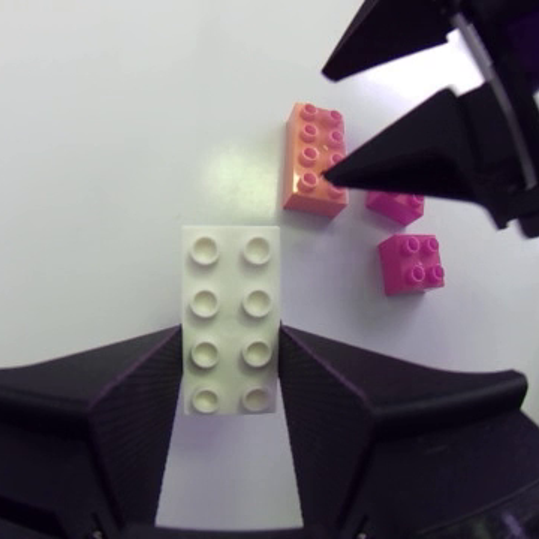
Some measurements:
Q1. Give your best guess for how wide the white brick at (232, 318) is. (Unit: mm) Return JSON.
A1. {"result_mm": 32}

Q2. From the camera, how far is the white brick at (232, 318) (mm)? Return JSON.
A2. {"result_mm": 109}

